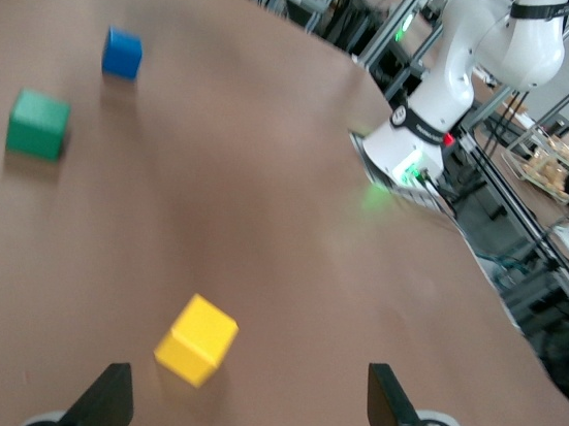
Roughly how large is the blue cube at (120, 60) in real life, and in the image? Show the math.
True span ≈ 7.1 cm
Edge pixels: (116, 78), (128, 33)
Apparent span = √((128 − 116)² + (78 − 33)²) = 47 px
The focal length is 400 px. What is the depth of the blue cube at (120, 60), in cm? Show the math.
Depth = focal length × true span ÷ apparent span = 400 × 7.1 ÷ 47 = 60.4 cm
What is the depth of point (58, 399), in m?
0.311
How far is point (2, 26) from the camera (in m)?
0.582
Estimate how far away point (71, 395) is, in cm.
31.7
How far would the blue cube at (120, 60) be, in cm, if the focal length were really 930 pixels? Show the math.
Depth = focal length × true span ÷ apparent span = 930 × 7.1 ÷ 47 = 140.5 cm
